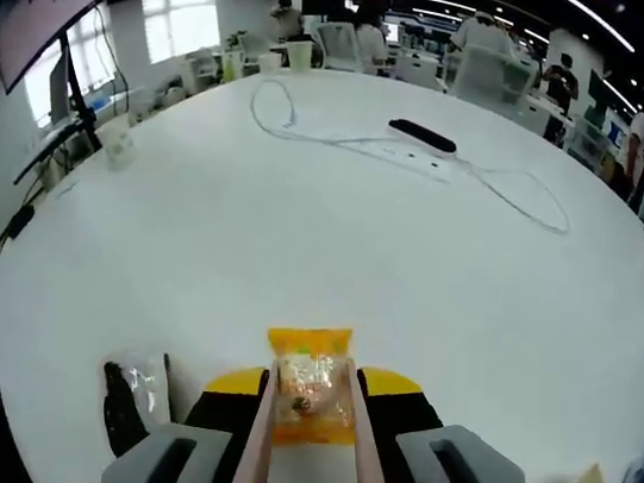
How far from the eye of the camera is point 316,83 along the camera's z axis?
615 millimetres

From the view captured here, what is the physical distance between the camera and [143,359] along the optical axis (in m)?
0.102

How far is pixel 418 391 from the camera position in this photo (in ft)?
0.248

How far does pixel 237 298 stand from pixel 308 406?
9.2cm

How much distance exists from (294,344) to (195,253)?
0.123 metres

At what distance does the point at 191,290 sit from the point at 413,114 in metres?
0.501

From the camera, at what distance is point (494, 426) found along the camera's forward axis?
0.101 meters

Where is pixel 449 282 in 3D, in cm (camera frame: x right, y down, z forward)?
(10.1, 3.2, 18.0)

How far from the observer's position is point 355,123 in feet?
1.277

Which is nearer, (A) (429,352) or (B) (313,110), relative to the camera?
(A) (429,352)

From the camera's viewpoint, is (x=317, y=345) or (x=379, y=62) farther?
(x=379, y=62)

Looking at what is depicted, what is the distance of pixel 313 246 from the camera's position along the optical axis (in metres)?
0.203

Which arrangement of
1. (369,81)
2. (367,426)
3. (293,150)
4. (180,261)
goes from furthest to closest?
1. (369,81)
2. (293,150)
3. (180,261)
4. (367,426)

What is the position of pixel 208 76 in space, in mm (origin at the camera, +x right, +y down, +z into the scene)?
(-1888, -2849, 3306)

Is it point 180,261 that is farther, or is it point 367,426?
point 180,261

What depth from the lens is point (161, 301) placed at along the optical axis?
0.164 metres

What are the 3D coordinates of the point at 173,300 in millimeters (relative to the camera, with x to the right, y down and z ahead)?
(-114, 44, 166)

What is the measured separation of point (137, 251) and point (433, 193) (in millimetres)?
317

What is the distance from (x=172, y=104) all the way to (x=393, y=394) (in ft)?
15.695

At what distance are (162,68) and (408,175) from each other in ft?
16.439

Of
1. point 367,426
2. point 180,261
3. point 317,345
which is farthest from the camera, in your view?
point 180,261

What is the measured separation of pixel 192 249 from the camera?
0.659 ft

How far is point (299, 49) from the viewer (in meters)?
0.626
